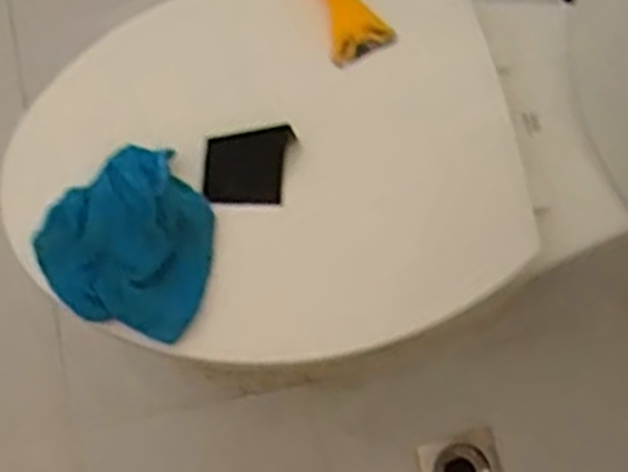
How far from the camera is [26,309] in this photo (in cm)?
118.5

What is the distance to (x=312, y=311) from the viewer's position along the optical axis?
78.9 cm

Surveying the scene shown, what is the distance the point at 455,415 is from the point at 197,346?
0.510m

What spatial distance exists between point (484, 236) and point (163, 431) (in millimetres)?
550

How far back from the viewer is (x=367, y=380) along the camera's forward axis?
3.878ft

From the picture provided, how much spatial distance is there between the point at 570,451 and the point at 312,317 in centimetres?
56.9

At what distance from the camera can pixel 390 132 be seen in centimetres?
81.9

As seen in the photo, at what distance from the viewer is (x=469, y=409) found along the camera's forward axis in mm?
1199

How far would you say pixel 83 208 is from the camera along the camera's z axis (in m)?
0.788

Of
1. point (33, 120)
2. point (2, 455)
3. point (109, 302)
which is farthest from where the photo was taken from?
point (2, 455)

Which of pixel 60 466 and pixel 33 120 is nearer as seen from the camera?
pixel 33 120

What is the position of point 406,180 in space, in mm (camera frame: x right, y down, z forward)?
(79, -48, 807)

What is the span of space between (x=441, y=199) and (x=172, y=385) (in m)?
0.507

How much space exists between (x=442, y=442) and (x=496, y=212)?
0.477 metres

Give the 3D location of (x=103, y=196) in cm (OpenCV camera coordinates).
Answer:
(-17.6, -3.3, 78.1)

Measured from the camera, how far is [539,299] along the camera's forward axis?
3.884ft

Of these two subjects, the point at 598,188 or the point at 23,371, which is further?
the point at 23,371

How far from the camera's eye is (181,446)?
1.160 meters

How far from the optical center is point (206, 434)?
116.1 centimetres

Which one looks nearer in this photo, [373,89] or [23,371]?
[373,89]

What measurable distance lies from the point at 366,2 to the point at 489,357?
53.7 cm

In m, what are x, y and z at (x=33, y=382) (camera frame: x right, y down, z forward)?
(-0.354, 0.184, 1.176)

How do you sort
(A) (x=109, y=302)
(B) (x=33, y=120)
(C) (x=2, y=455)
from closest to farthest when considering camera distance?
(A) (x=109, y=302) → (B) (x=33, y=120) → (C) (x=2, y=455)
